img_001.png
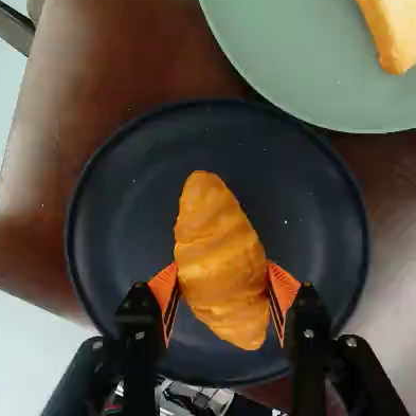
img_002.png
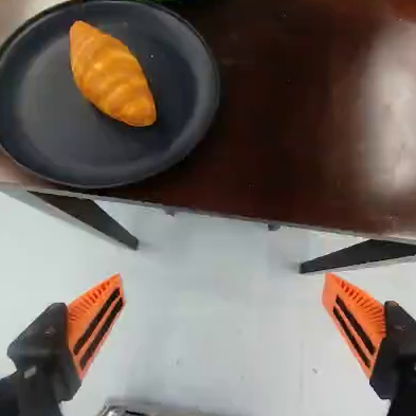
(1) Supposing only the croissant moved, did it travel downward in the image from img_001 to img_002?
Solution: no
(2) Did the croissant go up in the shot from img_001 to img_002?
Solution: yes
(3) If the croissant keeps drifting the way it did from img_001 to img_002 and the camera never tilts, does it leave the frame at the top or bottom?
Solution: top
